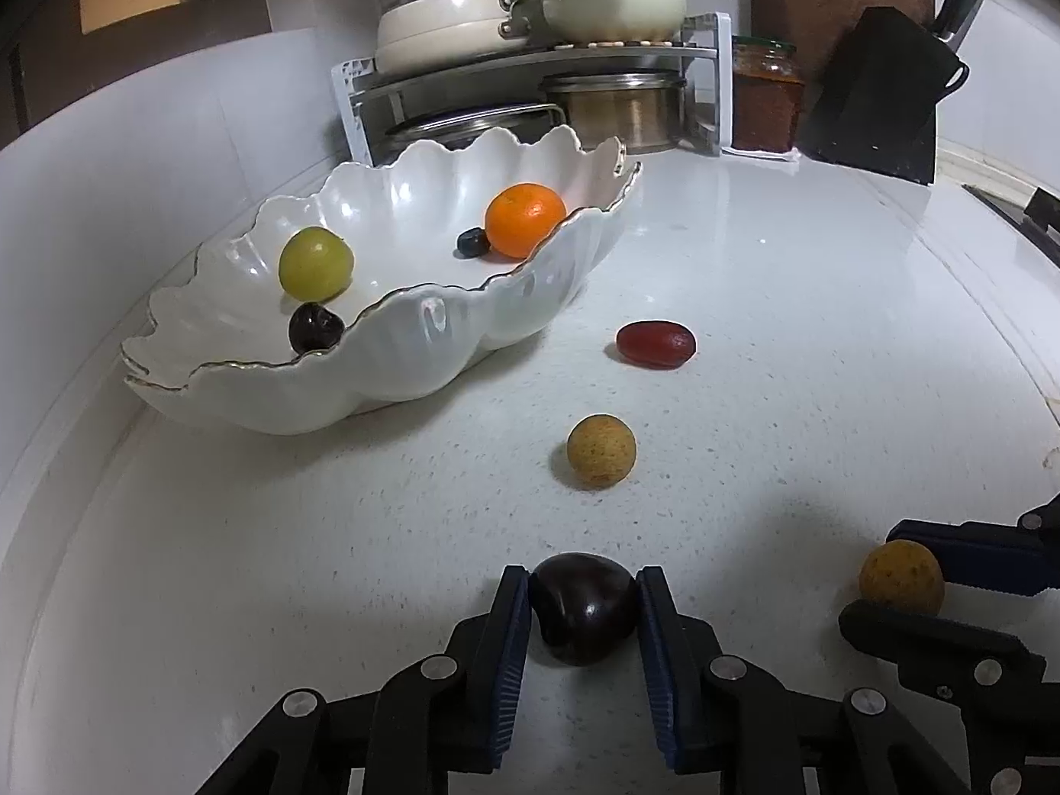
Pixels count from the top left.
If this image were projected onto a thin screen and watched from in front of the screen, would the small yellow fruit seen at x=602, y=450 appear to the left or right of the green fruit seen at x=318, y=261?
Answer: Right.
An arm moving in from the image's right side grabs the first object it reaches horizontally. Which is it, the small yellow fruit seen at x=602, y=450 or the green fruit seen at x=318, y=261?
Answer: The small yellow fruit.
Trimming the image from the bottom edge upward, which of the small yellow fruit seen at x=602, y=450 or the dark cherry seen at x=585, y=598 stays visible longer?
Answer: The small yellow fruit.
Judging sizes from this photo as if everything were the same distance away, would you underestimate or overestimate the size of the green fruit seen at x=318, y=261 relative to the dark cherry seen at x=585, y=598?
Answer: Underestimate.
